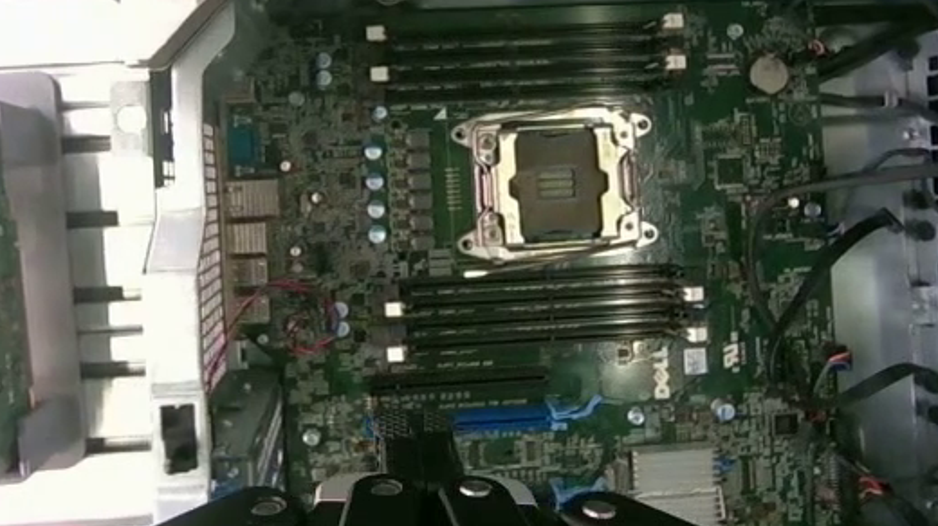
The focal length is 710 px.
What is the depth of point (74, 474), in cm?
37.0
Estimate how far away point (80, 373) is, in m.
0.37
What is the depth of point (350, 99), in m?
0.36
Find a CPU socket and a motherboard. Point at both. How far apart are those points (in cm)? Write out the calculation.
CPU socket: at (554, 186), depth: about 35.9 cm
Motherboard: at (486, 208), depth: about 35.6 cm
Difference in the image plane: about 3.7 cm
Depth difference = 35.9 - 35.6 = 0.3 cm
Distance = sqrt(difference in the image plane^2 + depth difference^2) = sqrt(3.7^2 + 0.3^2) = 3.7 cm
